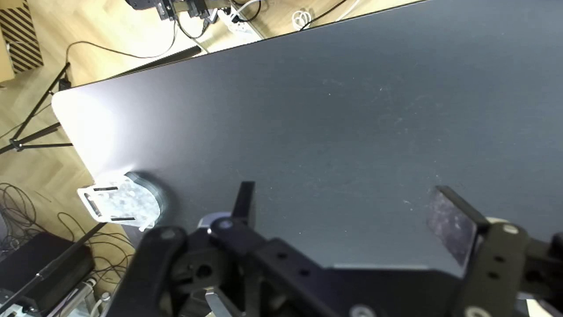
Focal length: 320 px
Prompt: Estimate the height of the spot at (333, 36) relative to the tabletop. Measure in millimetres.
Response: 0

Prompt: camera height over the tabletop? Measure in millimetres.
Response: 632

